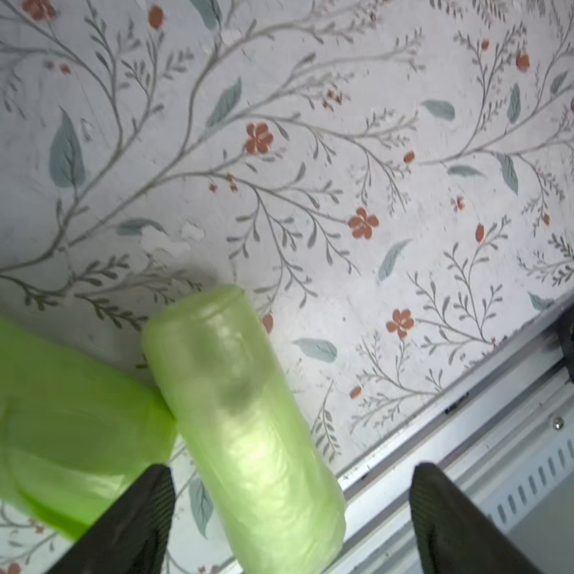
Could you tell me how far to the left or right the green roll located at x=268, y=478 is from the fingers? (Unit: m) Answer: 0.014 m to the left
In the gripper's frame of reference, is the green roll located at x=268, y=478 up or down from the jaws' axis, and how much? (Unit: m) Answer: 0.045 m down
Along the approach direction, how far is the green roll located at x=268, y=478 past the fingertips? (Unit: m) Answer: 0.033 m
